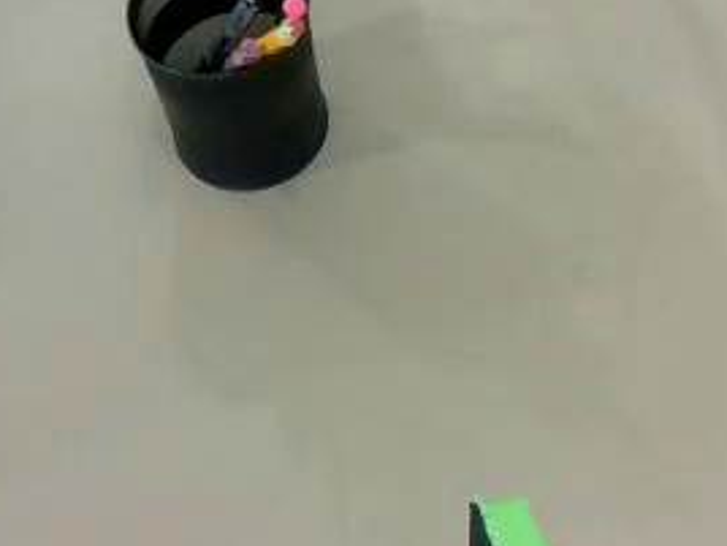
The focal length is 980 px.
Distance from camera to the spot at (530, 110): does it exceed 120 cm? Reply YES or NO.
NO

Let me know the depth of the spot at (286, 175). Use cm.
49.2 cm

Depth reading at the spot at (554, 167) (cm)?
49.2 cm

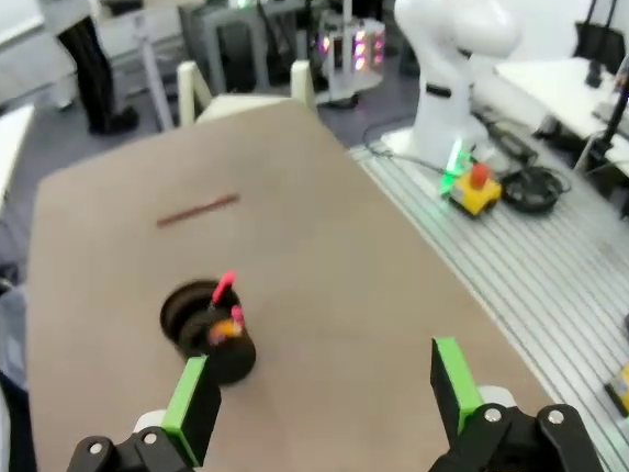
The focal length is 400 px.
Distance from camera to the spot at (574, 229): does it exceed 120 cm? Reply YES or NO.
NO

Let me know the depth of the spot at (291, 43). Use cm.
262.6 cm

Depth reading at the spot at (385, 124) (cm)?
237.0 cm

